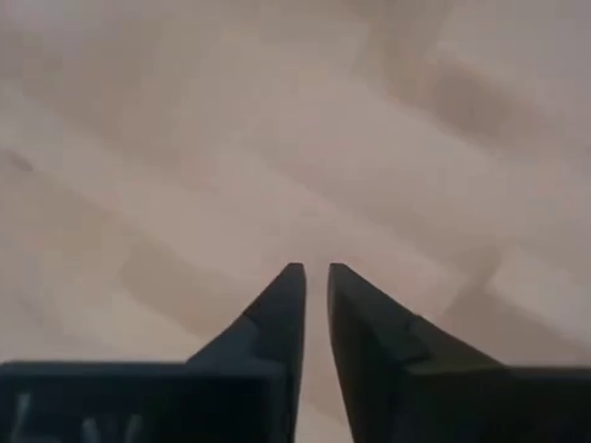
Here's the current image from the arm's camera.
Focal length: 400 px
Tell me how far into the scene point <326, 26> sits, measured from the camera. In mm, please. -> 324mm.
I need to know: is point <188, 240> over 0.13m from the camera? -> Yes.
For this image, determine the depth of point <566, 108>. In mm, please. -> 313mm.
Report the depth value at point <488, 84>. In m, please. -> 0.316m.
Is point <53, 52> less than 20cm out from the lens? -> No.
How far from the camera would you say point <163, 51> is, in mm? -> 326mm.
